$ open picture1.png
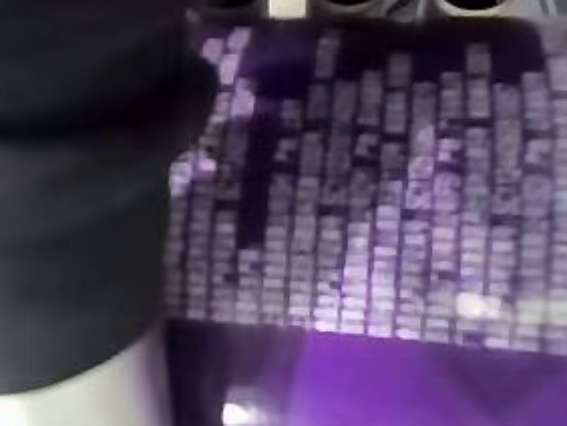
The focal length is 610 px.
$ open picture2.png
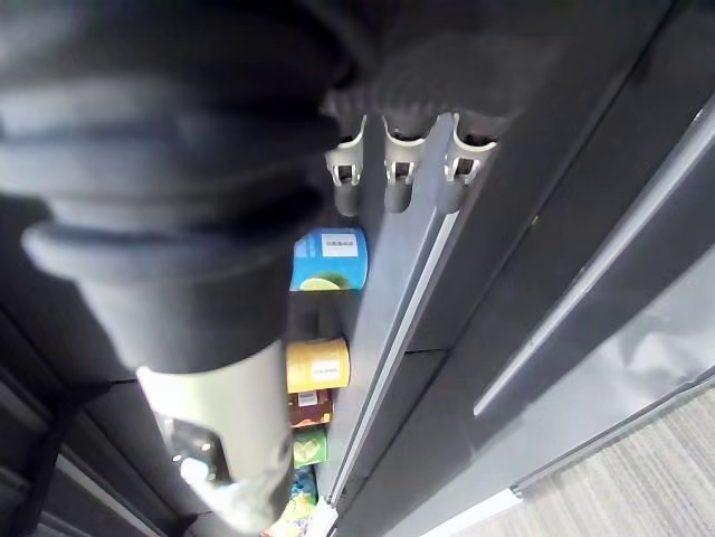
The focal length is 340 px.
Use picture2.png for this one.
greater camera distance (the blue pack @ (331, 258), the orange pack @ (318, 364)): The orange pack.
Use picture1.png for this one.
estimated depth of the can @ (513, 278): 7.6 cm.
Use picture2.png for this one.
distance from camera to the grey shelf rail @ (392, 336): 31.1 cm.
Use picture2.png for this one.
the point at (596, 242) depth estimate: 46.8 cm.
